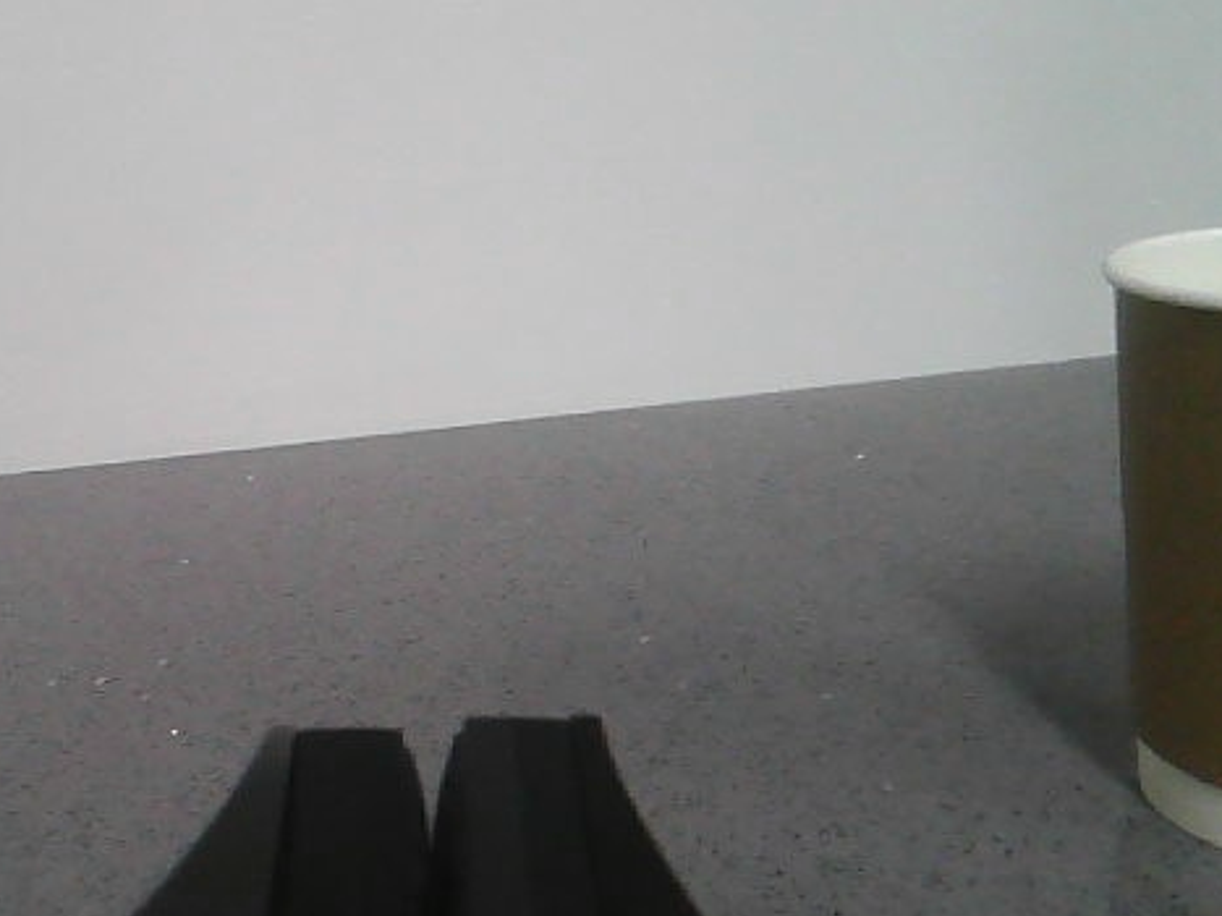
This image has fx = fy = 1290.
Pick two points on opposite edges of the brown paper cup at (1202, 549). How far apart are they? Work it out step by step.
True size ≈ 14.5 cm
Endpoints: (1202, 231), (1202, 836)
Apparent size = 836 - 231 = 605 px
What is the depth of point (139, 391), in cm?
69.6
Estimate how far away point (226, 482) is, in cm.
65.1
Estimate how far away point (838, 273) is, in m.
0.681
